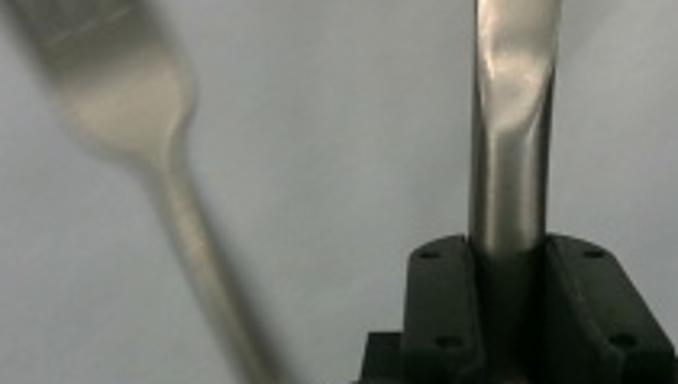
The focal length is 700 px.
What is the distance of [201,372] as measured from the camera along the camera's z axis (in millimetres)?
139

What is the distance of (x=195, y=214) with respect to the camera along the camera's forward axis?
14.0cm

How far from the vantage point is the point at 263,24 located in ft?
0.460

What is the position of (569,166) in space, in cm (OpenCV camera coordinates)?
(4.7, -0.5, 14.0)

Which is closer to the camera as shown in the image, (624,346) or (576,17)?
(624,346)

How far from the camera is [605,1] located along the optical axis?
140 mm

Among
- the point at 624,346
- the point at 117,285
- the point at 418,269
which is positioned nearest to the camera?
the point at 624,346

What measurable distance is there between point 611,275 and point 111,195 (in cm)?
9.6

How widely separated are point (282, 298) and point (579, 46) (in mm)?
78

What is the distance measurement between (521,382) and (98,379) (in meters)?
0.086

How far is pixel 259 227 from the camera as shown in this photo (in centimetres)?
14.0

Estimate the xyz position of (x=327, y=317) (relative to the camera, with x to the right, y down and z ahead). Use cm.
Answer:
(-0.2, 2.5, 13.9)

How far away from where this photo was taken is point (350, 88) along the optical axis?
14.0 cm

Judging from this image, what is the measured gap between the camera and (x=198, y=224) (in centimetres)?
14.0

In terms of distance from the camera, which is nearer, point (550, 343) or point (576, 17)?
point (550, 343)

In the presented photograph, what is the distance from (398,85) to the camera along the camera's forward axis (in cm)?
14.0
